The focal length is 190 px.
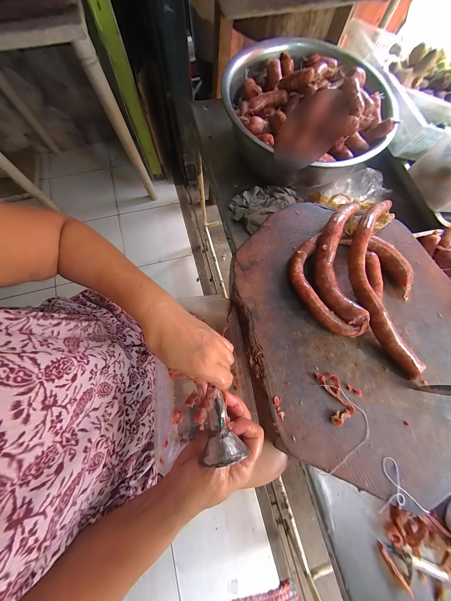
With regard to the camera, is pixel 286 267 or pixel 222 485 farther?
pixel 286 267

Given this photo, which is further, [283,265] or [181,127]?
[181,127]

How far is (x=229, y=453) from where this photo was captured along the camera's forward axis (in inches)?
7.62

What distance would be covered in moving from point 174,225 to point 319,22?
93.1 cm

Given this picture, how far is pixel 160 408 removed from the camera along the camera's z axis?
1.075ft

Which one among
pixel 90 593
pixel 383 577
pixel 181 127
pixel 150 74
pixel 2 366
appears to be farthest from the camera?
pixel 181 127

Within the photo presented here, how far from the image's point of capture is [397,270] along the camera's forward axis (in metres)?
0.314

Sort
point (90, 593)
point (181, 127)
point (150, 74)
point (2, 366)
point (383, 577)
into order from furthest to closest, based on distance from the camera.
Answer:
point (181, 127) > point (150, 74) > point (383, 577) > point (90, 593) > point (2, 366)

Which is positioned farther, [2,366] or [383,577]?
[383,577]

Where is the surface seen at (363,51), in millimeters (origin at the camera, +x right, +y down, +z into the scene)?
(344, -623, 474)

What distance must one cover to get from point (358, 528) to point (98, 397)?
0.454m

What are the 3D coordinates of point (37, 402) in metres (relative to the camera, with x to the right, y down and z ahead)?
(-0.156, 0.085, 0.157)

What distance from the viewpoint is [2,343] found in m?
0.157

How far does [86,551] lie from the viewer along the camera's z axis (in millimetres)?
203

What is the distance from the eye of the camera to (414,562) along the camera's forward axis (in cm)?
28.8

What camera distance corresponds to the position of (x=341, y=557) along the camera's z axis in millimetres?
296

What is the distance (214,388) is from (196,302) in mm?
157

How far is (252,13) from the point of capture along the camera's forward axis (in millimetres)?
444

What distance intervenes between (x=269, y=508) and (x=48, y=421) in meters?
1.161

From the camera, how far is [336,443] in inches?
10.04

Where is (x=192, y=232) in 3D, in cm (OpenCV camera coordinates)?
(-20.3, -41.9, 117.7)

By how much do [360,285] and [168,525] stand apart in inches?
14.67

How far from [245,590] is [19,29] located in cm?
206.1
